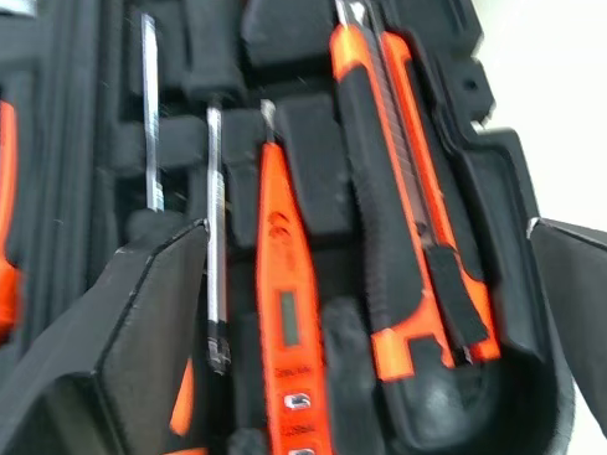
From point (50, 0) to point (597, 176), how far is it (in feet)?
0.74

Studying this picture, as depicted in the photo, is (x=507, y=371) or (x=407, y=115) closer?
(x=507, y=371)

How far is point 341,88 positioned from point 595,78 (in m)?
0.10

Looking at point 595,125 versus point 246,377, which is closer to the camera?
point 246,377

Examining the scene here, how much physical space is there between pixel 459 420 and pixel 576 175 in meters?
0.10

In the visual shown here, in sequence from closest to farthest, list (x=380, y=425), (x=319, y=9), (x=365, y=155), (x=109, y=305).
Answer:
(x=109, y=305), (x=380, y=425), (x=365, y=155), (x=319, y=9)

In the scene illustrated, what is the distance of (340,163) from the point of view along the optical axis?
6.43 inches

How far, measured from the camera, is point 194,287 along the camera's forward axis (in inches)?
3.76

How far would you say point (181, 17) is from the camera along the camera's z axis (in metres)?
0.21

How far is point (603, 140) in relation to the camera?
0.17 meters

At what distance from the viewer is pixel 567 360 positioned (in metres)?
0.09

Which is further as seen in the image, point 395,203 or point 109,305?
point 395,203

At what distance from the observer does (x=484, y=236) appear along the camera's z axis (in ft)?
0.50

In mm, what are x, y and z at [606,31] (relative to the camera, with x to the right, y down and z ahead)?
(124, -81, 190)

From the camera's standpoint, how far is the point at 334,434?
0.445 feet

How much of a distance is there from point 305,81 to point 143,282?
0.461 ft

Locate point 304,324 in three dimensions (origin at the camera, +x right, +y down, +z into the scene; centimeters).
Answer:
(0.0, 2.9, 14.8)

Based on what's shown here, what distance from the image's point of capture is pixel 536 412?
0.431 feet

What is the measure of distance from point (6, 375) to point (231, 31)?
14.0 cm

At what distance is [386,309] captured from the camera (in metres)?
0.14

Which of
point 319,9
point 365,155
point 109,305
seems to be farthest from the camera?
point 319,9

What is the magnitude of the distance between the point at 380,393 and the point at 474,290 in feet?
0.14

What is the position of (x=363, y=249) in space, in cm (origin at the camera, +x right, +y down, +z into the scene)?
(2.0, 0.7, 16.2)
